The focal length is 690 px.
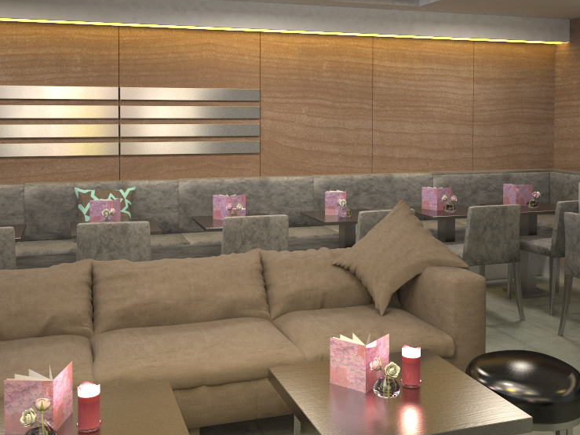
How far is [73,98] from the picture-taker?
16.2ft

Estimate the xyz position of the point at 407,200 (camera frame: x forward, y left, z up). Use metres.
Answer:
(5.70, -0.97, 0.14)

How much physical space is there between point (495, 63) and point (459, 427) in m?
4.52

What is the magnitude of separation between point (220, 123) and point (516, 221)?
2.28 meters

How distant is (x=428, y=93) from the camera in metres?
5.82

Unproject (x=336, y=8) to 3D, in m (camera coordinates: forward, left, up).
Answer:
(5.27, -0.36, 1.63)

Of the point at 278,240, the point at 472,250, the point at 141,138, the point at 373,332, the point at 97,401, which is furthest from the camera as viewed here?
the point at 141,138

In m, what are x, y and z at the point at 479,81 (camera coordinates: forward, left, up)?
(5.96, -1.66, 1.19)

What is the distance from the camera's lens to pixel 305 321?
3.19 meters

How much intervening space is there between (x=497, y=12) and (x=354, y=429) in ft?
14.5

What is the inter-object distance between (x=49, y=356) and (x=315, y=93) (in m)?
3.33

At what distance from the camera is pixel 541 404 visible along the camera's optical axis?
2389 mm

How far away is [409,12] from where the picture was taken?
5462 mm

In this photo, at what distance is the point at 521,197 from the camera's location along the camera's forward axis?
17.0 feet

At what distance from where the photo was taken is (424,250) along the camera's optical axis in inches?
130

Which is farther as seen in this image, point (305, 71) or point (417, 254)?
point (305, 71)

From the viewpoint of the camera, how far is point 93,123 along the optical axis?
5.03m

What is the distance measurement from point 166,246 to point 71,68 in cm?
147

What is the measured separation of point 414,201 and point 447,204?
86 centimetres

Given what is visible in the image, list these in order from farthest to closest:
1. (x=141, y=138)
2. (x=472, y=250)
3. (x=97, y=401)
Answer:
(x=141, y=138) > (x=472, y=250) > (x=97, y=401)

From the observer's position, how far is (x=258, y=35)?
5305 millimetres

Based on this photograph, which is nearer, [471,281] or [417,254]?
[471,281]

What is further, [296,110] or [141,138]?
[296,110]
